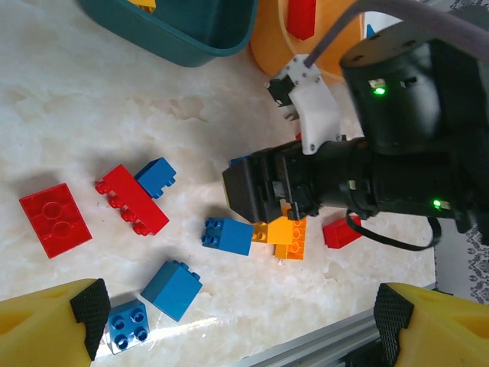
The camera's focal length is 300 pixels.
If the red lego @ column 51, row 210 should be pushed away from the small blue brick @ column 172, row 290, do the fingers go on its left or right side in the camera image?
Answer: Right.
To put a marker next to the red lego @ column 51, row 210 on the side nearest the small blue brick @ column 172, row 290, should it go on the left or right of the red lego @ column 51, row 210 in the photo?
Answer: Right.
